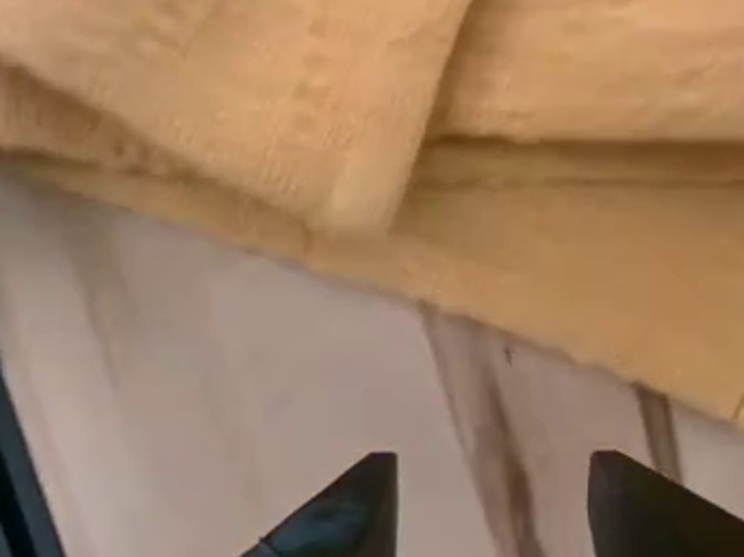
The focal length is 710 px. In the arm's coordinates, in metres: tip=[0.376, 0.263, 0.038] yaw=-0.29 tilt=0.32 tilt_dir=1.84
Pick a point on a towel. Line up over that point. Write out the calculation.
Towel: at (601, 157)
Where the gripper would land: (519, 433)
Error right in the picture ≈ 0.015 m
Error up in the picture ≈ 0.056 m
Picture right, in the arm's axes = (cos(yaw), sin(yaw)) = (cos(-0.29), sin(-0.29)) = (0.958, -0.286)
Picture up, in the arm's axes = (-sin(yaw), cos(yaw)) = (0.286, 0.958)
Move = error right × picture right + error up × picture up = 0.015 × (0.958, -0.286) + 0.056 × (0.286, 0.958) = (0.030, 0.049) m
Target = tip + move = (0.376, 0.263) + (0.030, 0.049) = (0.406, 0.312) m
Distance to move = √(0.030² + 0.049²) = 0.057 m
Lined up already (within 0.02 m)? 0.057 ≥ 0.02, so no
